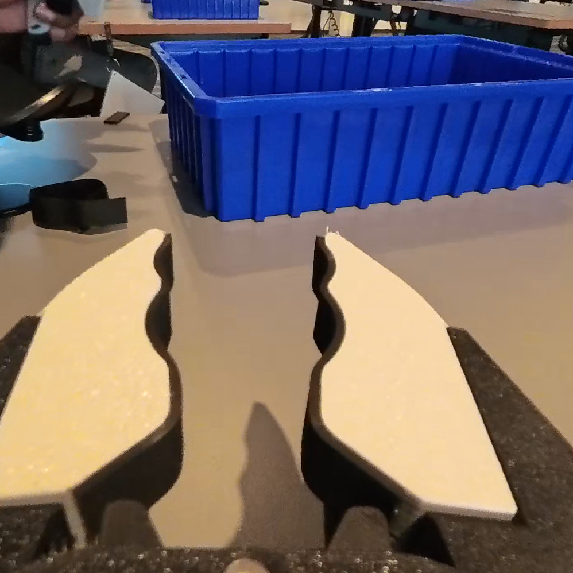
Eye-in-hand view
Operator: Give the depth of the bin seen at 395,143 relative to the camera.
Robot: About 387 mm.
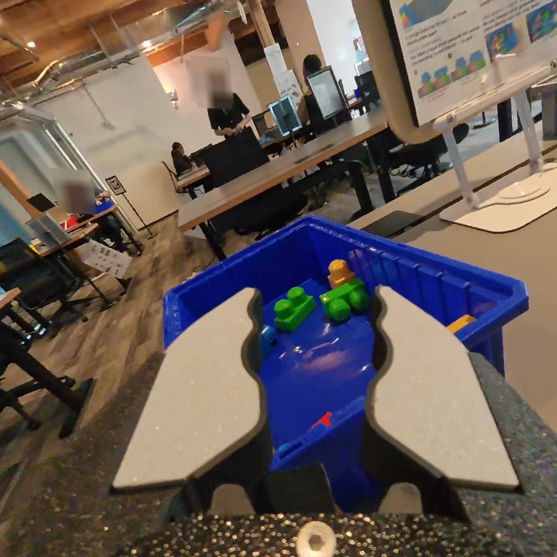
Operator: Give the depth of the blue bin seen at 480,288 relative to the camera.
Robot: About 244 mm.
